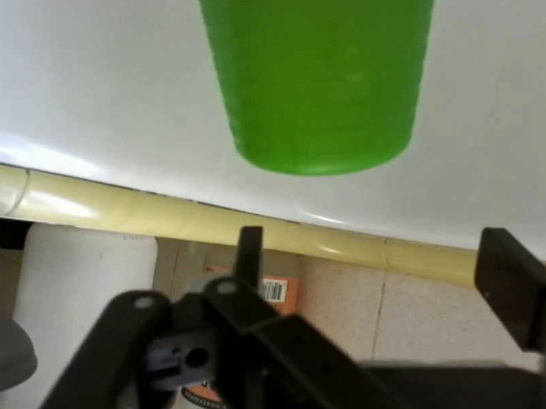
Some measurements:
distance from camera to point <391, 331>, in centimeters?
32.2
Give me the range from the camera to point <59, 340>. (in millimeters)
285
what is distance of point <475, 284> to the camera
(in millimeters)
164
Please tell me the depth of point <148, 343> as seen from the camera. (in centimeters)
10.1
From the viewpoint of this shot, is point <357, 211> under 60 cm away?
Yes
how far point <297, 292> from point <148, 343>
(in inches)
9.7
